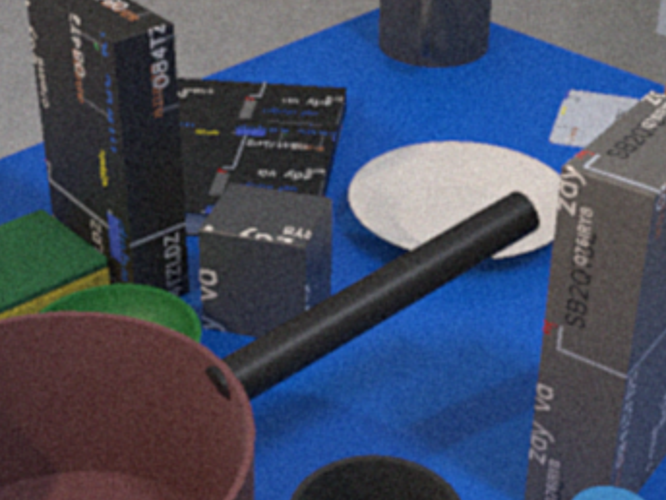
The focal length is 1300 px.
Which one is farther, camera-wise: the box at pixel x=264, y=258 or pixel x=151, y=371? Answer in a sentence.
Comparing the box at pixel x=264, y=258 with pixel x=151, y=371, the object at greater depth is the box at pixel x=264, y=258.
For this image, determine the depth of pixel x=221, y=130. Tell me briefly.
Pixel x=221, y=130 lies at roughly 888 mm from the camera.
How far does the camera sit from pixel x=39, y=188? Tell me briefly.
The image puts pixel x=39, y=188 at a depth of 856 mm.
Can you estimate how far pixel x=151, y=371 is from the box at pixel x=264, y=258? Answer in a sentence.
The estimated distance from pixel x=151, y=371 to the box at pixel x=264, y=258 is 124 mm.
